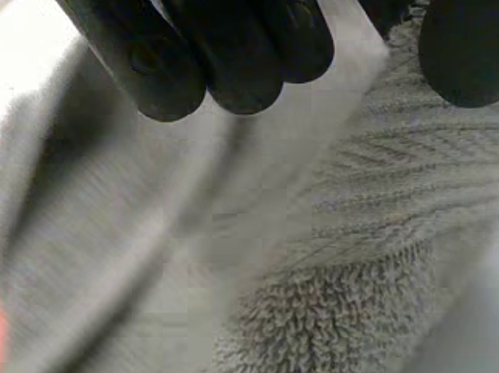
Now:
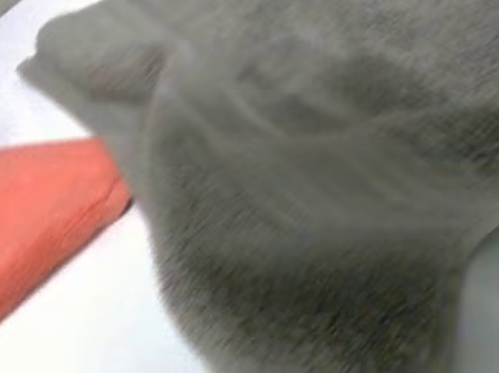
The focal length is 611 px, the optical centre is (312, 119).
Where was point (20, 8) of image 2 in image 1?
out of view
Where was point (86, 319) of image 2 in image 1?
out of view
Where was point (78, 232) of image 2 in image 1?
out of view
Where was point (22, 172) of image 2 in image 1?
out of view
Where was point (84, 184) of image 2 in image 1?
out of view
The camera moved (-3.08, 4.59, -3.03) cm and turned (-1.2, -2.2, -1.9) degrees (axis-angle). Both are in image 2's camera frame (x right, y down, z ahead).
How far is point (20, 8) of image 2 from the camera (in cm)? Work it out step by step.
Match in image 1: out of view, so can't triangulate
Depth ≈ 58.1 cm
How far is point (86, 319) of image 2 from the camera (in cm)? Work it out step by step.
Match in image 1: out of view, so can't triangulate
Depth ≈ 22.4 cm
